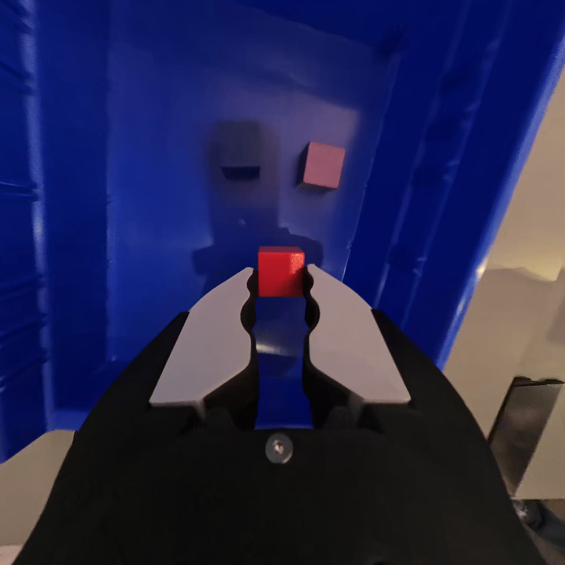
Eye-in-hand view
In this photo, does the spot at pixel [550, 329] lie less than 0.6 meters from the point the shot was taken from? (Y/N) Y
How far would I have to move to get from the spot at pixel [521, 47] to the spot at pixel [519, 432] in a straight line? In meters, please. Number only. 0.431
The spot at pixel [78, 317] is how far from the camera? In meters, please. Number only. 0.157
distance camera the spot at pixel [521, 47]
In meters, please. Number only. 0.092
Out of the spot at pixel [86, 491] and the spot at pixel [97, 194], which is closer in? spot at pixel [86, 491]
